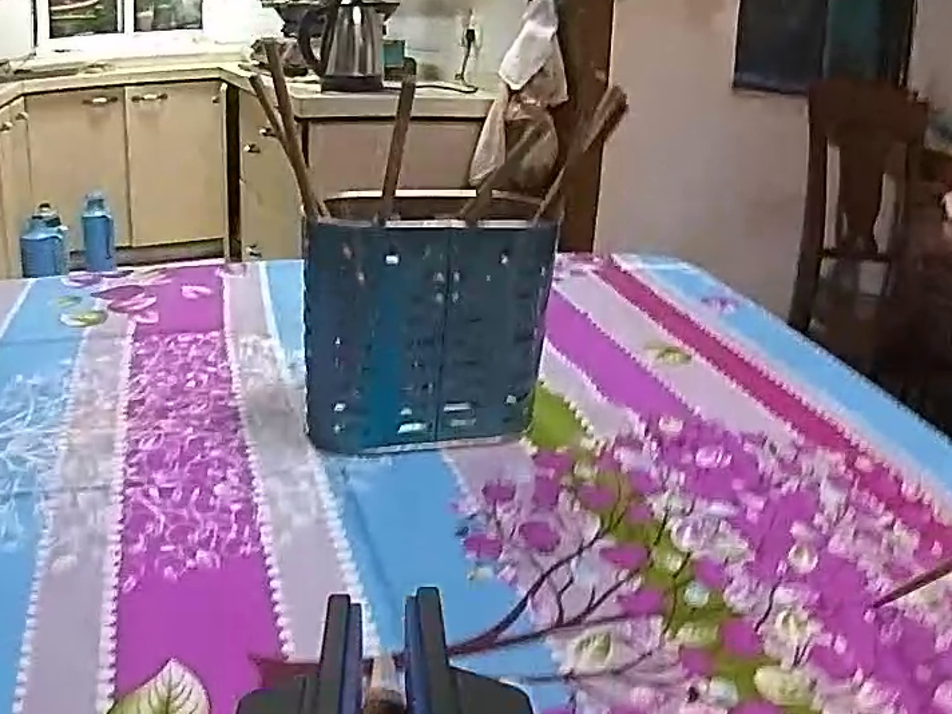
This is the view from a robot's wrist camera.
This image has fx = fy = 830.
Does the blue utensil holder @ (425, 348) fit in 8 inches of space side to side? Yes or no? yes
camera to the table @ (6, 507) distance pls
Answer in inches. A rough figure will do. Don't use digits. seventeen inches
Which is at a greater distance from the camera, the blue utensil holder @ (425, 348) or the chopstick @ (384, 695)? the blue utensil holder
